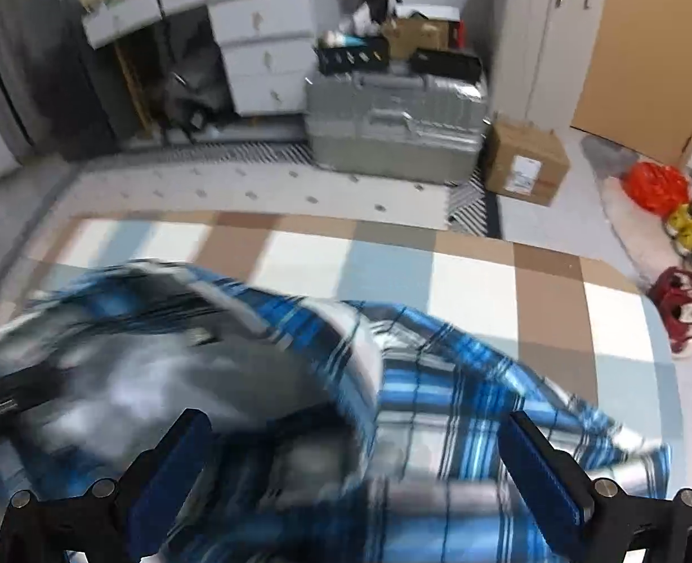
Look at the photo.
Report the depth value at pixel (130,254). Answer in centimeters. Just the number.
25.3
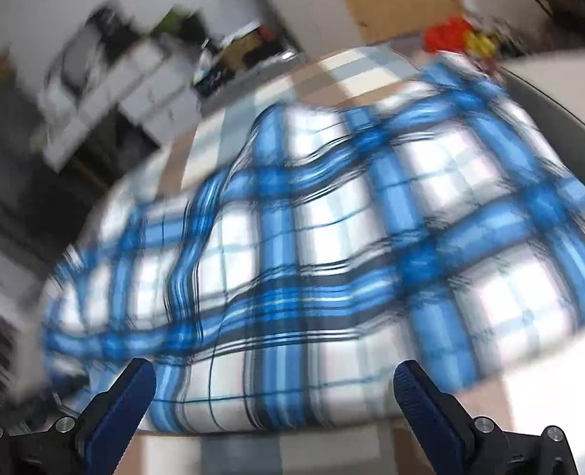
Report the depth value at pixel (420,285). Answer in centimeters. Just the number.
14.0
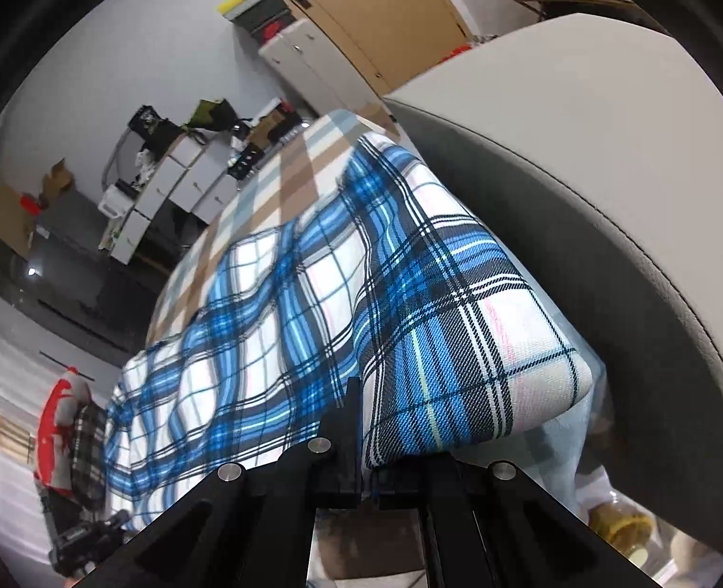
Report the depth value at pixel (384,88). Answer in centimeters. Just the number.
141.8
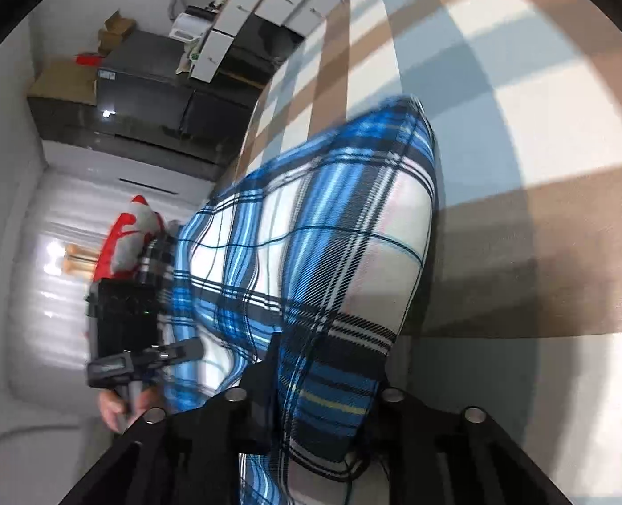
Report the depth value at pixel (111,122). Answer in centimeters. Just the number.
153.3
